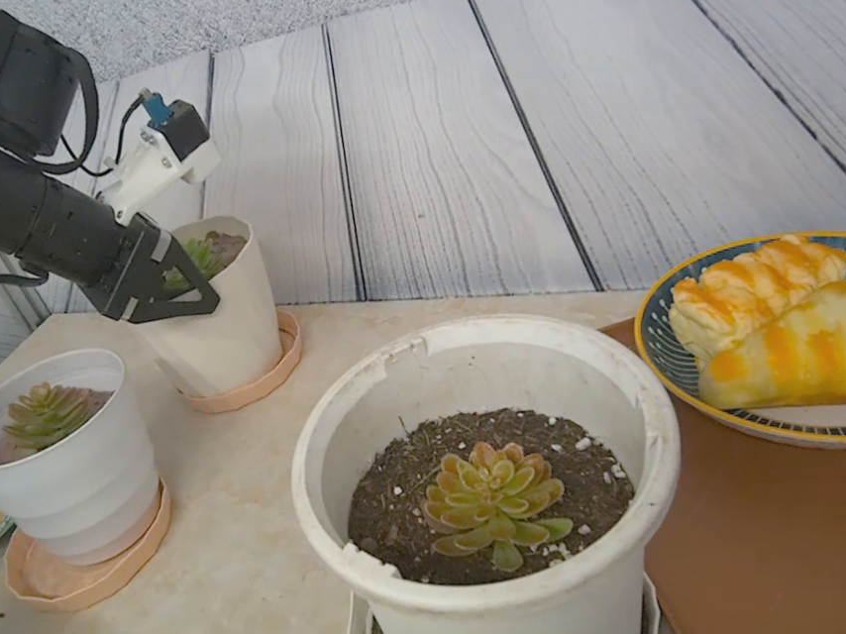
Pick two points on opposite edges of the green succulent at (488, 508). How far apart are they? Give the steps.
Actual size ~ 6.0 cm
Edges: (430, 524), (562, 489)
Apparent size = sqrt((562 - 430)**2 + (524 - 489)**2) = 137 px
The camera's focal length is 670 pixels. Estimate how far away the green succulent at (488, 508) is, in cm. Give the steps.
Distance = focal length * actual size / apparent size = 670 * 6.0 / 137 = 29.3 cm
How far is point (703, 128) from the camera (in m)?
0.489
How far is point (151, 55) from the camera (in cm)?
67.4
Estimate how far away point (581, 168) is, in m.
0.542
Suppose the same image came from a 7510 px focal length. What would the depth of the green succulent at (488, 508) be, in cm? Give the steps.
Distance = focal length * actual size / apparent size = 7510 * 6.0 / 137 = 328.9 cm
